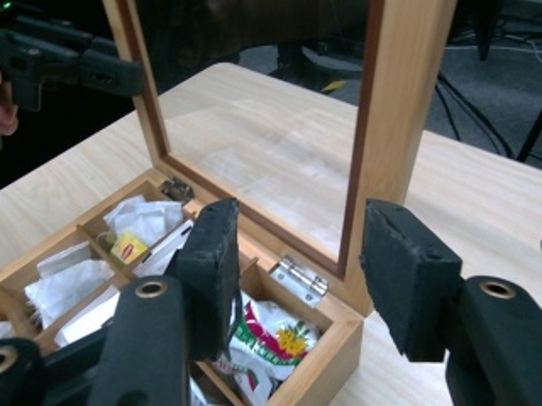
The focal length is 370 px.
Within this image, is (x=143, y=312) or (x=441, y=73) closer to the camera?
(x=143, y=312)

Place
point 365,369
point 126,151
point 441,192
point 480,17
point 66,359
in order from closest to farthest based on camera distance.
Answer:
point 66,359, point 365,369, point 441,192, point 126,151, point 480,17

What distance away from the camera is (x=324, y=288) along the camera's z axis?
8.98 inches

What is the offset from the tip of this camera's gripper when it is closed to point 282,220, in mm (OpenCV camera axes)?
(-1, 5, 123)

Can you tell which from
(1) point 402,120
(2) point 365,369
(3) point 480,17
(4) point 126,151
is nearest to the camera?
(1) point 402,120

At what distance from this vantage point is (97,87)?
254mm

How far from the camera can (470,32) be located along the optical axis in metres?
1.826

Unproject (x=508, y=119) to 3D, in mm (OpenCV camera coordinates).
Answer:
(898, -317, 1384)

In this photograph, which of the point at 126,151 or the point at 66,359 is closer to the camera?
the point at 66,359

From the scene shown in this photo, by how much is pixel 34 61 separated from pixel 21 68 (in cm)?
1.3

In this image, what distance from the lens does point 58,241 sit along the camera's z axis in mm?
289

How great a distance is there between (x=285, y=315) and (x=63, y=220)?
305 mm

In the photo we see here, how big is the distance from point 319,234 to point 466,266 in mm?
167

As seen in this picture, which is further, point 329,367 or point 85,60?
point 85,60

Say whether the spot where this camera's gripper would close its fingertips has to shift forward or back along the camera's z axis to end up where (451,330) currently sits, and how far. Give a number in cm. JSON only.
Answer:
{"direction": "back", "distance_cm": 4.1}

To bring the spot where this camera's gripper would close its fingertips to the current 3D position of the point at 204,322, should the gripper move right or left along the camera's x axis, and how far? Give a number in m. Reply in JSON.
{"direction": "left", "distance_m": 0.022}

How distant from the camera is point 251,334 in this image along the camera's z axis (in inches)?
9.11

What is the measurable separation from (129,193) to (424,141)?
1.059 ft

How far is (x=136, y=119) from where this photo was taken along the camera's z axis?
54.0 cm

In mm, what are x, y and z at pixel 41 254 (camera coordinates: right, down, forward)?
(-178, 40, 283)

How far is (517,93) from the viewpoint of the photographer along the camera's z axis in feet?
4.861

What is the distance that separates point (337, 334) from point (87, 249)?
0.208m

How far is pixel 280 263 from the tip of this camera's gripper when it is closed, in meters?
0.139

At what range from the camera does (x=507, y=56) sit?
1677mm

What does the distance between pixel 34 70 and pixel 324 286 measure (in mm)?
222

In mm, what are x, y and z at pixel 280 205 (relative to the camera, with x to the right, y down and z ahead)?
(6, 2, 234)

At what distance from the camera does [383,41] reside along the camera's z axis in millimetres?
129
